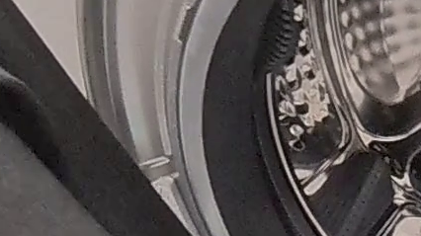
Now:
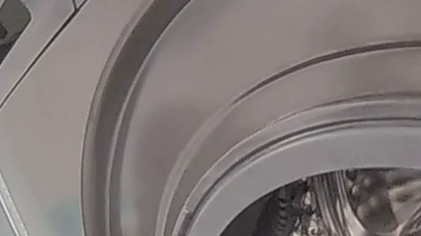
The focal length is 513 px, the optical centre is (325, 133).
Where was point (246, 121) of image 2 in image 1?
out of view
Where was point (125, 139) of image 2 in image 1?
out of view
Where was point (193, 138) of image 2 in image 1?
out of view
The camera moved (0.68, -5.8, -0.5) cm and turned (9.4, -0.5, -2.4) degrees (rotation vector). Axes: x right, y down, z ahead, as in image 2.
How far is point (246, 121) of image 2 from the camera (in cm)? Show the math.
Same point in image 1: out of view, so can't triangulate
Estimated depth ~ 20.6 cm
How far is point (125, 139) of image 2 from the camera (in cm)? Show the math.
Same point in image 1: out of view, so can't triangulate
Estimated depth ~ 25.2 cm
